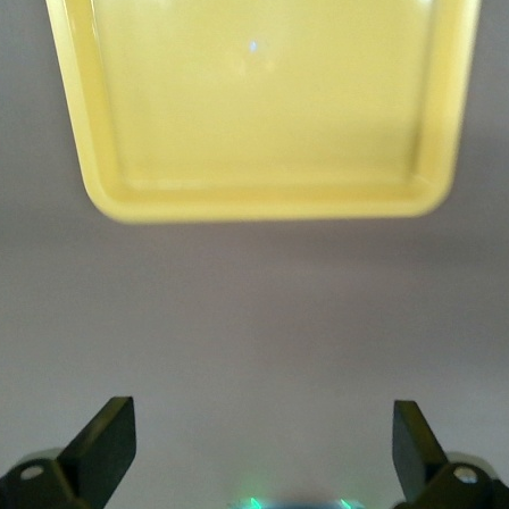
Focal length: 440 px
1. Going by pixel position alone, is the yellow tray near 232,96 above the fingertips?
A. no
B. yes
B
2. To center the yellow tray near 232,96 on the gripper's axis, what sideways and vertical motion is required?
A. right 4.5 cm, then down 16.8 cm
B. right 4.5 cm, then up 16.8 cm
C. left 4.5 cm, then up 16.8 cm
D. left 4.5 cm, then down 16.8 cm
C
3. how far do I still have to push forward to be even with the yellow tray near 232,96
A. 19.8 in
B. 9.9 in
B
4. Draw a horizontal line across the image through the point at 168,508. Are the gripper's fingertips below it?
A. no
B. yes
A
